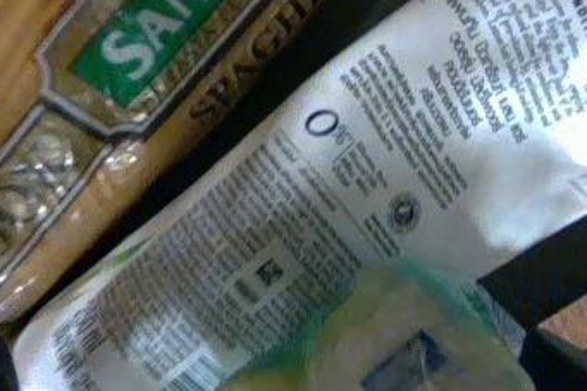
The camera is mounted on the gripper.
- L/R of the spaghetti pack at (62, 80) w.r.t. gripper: left
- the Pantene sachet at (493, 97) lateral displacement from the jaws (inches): 1.6 right
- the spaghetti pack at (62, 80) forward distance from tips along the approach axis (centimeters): 2.1
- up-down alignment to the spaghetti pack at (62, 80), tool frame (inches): 1.7 up
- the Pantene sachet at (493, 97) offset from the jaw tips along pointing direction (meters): 0.026
